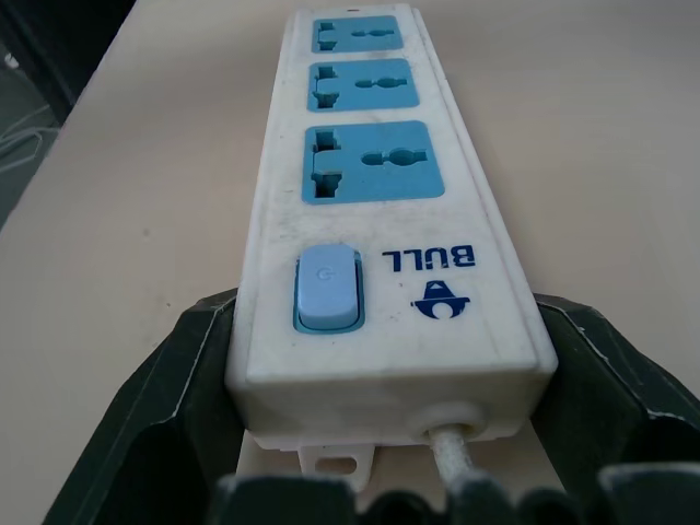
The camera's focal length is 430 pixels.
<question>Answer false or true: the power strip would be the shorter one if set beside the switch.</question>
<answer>false</answer>
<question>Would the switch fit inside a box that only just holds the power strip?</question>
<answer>yes</answer>
